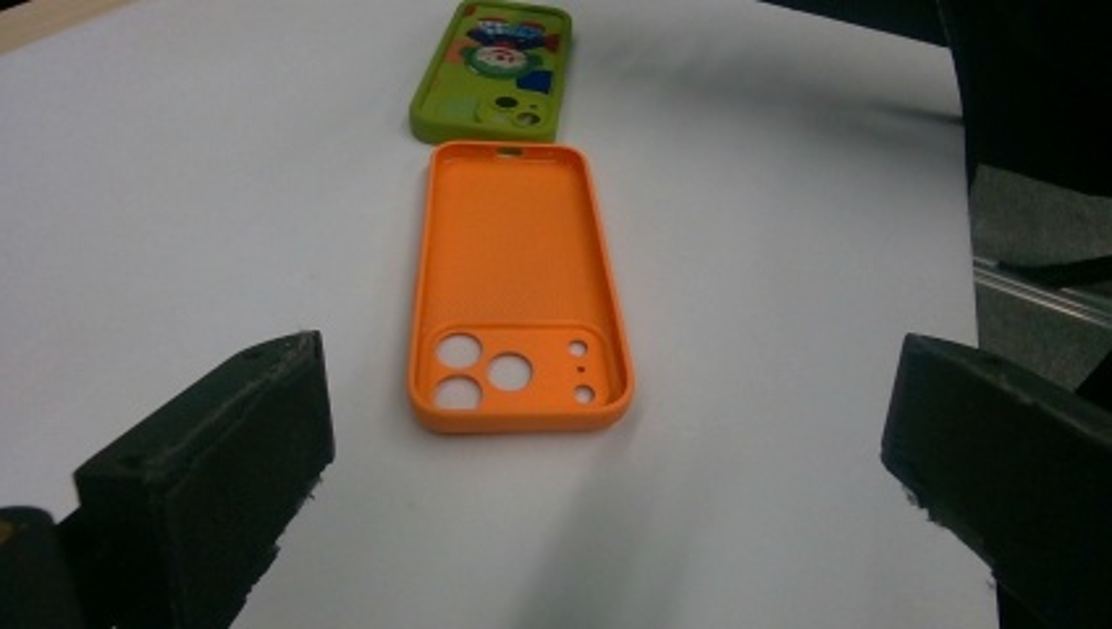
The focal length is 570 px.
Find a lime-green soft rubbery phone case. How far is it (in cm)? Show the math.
Location: (489, 98)
Opposite edges: (428, 67), (561, 84)
Apparent size = √((561 − 428)² + (84 − 67)²) = 134 px
Real size ≈ 7.5 cm
Depth = focal length × real size / apparent size = 570 × 7.5 / 134 = 31.9 cm
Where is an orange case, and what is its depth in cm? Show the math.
Location: (520, 352)
Opposite edges: (418, 286), (612, 286)
Apparent size = 612 − 418 = 194 px
Real size ≈ 7.6 cm
Depth = focal length × real size / apparent size = 570 × 7.6 / 194 = 22.3 cm
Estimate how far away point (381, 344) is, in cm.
20.8
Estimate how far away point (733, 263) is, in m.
0.253
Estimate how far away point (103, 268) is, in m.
0.219
